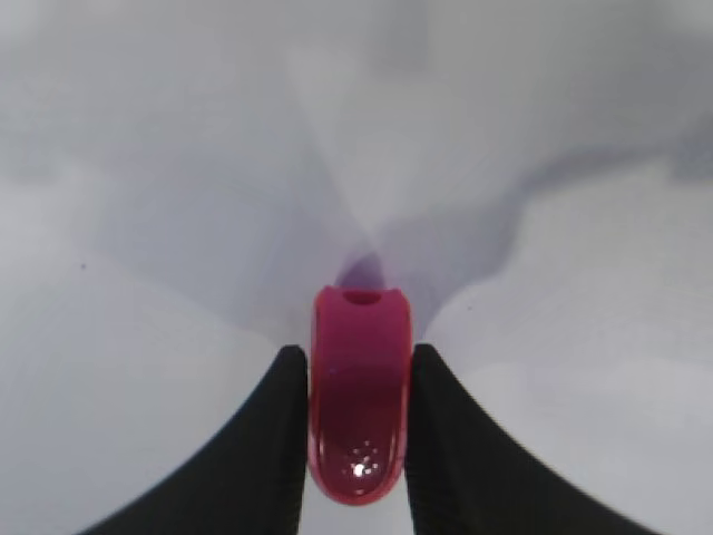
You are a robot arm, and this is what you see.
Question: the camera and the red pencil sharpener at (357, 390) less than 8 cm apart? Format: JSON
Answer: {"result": false}

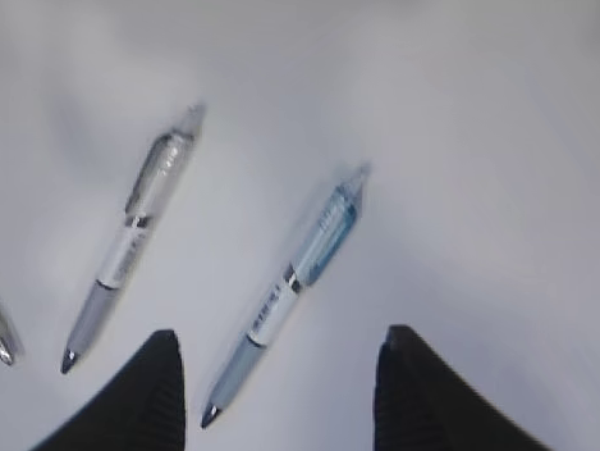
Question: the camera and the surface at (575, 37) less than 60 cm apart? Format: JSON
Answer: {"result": true}

